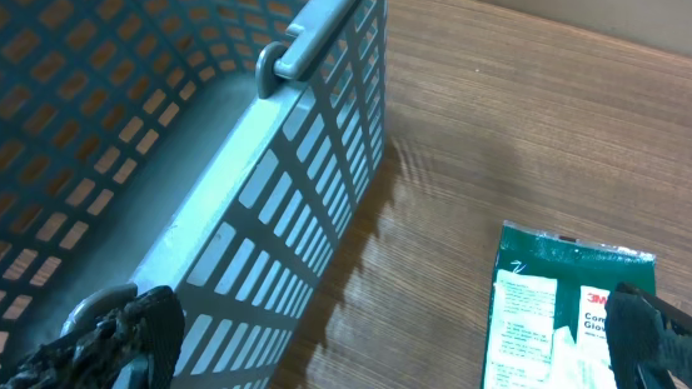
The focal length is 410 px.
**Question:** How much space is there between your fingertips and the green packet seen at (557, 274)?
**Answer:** 30.6 cm

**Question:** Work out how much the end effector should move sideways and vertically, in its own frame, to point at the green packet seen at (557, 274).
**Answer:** right 14.3 cm, down 17.2 cm

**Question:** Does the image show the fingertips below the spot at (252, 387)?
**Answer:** no

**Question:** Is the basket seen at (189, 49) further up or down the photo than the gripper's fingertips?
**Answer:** up

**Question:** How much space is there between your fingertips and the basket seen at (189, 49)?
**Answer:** 43.0 cm

